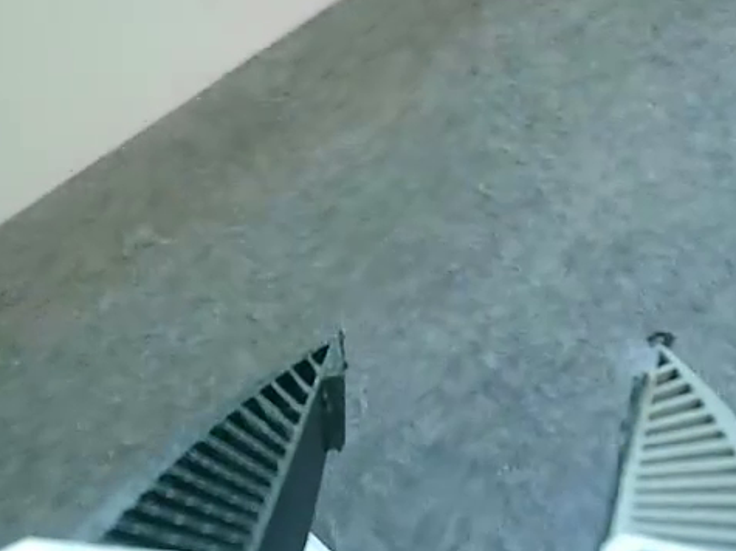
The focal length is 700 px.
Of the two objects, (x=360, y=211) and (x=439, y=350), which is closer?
(x=439, y=350)

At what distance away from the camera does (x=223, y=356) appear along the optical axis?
37.5 cm

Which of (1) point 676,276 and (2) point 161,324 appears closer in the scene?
(1) point 676,276

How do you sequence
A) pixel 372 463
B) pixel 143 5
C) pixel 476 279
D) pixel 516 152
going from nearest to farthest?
pixel 372 463
pixel 476 279
pixel 516 152
pixel 143 5

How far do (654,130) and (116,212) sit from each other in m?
0.335

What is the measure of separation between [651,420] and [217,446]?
6.2cm

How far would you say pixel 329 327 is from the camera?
1.217 ft

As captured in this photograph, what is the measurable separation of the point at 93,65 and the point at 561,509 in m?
0.383

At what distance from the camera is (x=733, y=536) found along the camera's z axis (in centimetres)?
7.9

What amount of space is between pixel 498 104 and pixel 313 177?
0.125 meters

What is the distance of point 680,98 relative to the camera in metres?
0.407

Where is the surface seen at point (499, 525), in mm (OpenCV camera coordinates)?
(55, 104, 295)

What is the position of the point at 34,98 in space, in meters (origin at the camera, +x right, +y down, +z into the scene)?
(-0.211, -0.112, 0.441)

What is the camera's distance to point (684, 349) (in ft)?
1.053

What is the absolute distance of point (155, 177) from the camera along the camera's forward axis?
1.532ft

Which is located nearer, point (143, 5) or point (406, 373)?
point (406, 373)

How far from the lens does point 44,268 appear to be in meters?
0.440

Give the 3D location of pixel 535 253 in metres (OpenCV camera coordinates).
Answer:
(0.088, -0.012, 0.368)

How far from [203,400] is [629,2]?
0.374 metres

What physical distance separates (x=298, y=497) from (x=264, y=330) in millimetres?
278

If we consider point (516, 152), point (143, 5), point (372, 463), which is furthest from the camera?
point (143, 5)

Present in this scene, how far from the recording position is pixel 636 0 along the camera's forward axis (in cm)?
46.4

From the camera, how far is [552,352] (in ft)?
1.097
